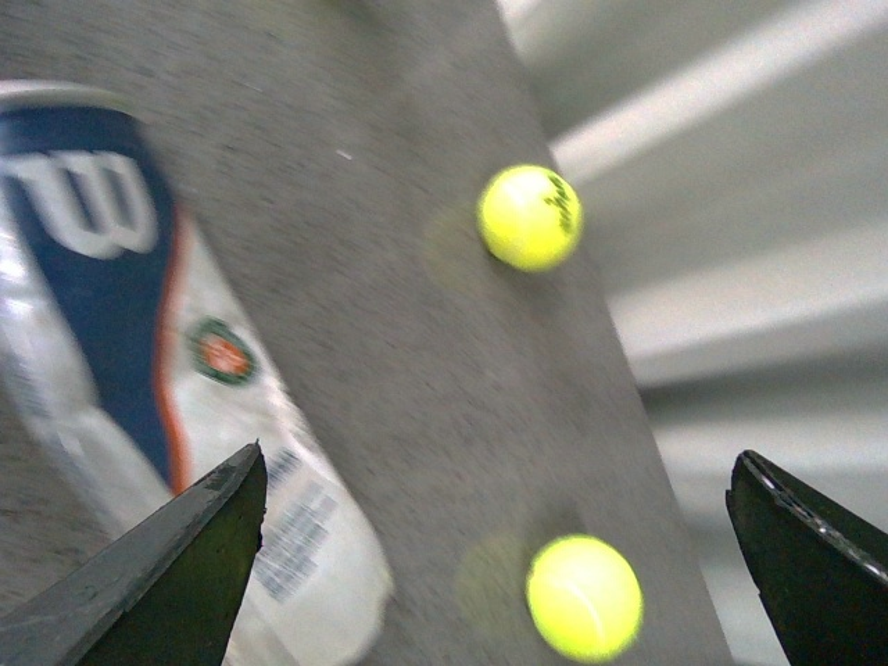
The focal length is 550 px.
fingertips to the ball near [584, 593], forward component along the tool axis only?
0.119 m
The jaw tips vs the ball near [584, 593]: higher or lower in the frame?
higher
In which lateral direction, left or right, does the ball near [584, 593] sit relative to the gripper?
right
